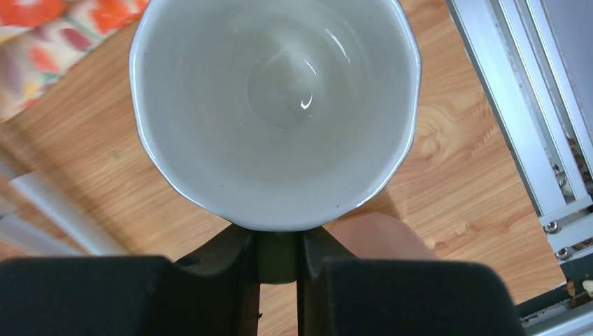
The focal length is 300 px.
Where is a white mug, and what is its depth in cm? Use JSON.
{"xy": [277, 80], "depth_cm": 11.4}
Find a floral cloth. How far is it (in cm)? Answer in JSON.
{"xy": [52, 29], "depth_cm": 20.7}
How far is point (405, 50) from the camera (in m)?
0.087
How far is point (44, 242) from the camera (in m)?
0.244
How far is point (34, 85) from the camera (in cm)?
22.1
